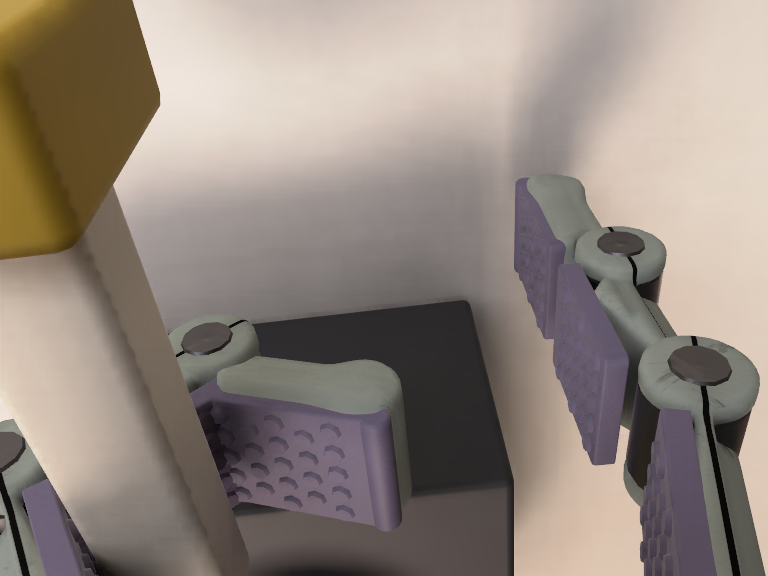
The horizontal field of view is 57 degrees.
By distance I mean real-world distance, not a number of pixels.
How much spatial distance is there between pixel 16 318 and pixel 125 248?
11 millimetres

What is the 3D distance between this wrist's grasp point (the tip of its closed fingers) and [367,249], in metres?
0.033

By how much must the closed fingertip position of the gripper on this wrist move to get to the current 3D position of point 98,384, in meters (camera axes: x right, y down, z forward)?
(-0.029, 0.011, -0.074)

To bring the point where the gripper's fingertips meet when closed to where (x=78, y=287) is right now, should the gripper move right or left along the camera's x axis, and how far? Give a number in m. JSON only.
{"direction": "left", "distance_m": 0.028}

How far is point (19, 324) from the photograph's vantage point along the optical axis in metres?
0.061

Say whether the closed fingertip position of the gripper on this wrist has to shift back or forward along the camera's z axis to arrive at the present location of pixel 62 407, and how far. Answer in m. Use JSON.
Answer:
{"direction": "back", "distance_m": 0.073}

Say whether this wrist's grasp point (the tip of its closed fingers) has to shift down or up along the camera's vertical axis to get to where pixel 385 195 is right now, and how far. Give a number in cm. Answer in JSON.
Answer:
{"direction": "up", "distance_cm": 1.9}

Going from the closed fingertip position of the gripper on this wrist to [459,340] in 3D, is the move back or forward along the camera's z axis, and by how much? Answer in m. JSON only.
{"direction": "forward", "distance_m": 0.027}

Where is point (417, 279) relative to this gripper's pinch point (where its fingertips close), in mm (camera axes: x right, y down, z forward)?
(6, 0, 37)

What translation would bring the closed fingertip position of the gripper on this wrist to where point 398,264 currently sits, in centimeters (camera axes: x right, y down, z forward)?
(0.1, -0.3, 3.4)

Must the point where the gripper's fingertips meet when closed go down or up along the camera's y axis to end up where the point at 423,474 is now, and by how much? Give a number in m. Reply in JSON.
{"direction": "down", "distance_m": 0.038}

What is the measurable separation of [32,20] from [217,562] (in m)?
0.064

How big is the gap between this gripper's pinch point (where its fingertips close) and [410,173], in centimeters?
3.1

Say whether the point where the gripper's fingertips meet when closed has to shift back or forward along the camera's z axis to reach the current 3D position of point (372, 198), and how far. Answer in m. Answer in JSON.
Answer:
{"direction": "forward", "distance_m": 0.023}

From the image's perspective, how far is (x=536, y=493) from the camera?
0.748 feet

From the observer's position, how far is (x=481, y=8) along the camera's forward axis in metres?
0.140

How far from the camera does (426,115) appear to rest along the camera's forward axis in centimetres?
15.3

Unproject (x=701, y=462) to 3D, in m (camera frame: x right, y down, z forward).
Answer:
(0.037, 0.020, 0.082)

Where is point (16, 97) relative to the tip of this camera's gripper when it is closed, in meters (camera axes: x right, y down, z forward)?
(-0.024, -0.009, -0.099)
